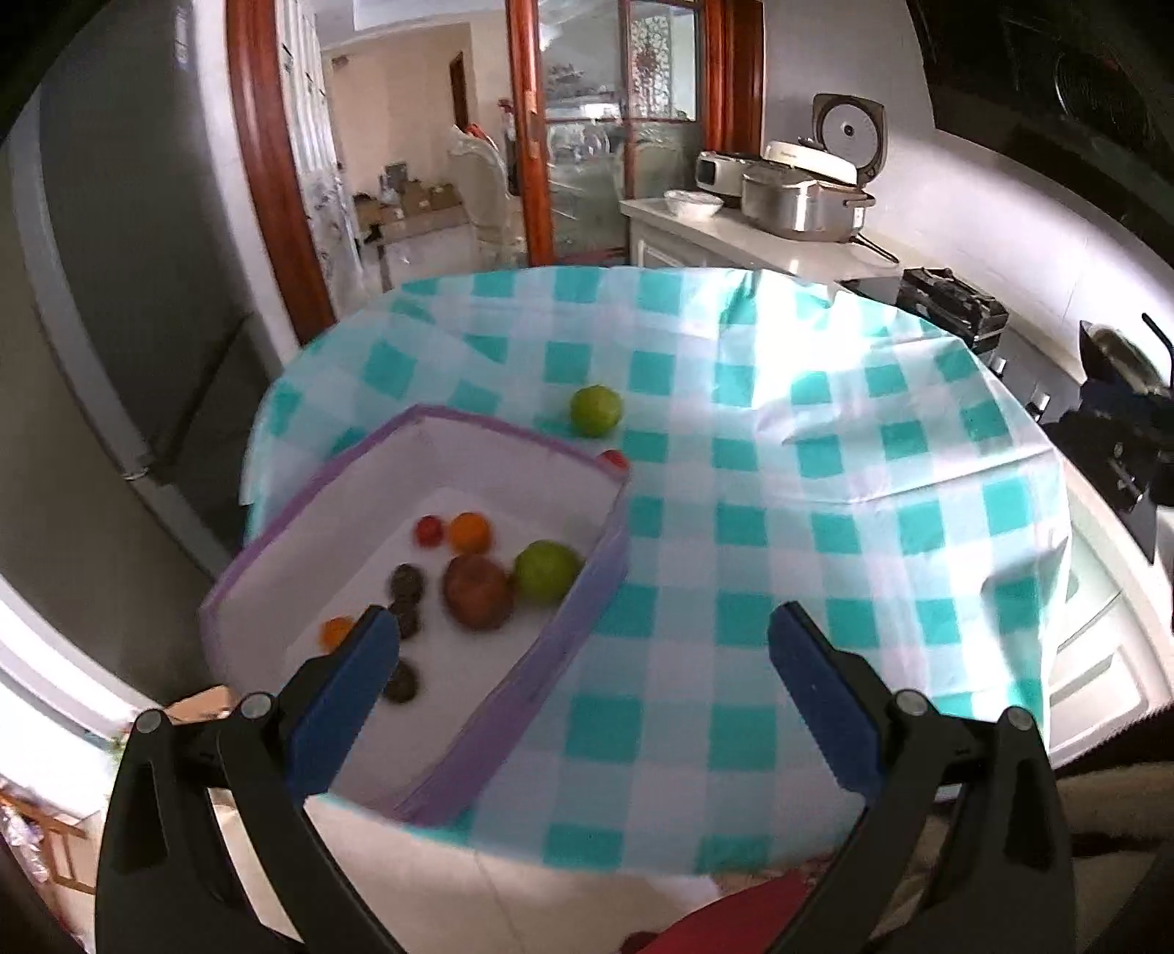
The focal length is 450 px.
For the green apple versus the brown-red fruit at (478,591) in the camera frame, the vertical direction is up.
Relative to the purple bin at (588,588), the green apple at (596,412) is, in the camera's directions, 12 mm right, 158 mm up and 222 mm forward.
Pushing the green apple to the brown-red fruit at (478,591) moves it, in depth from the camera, closer
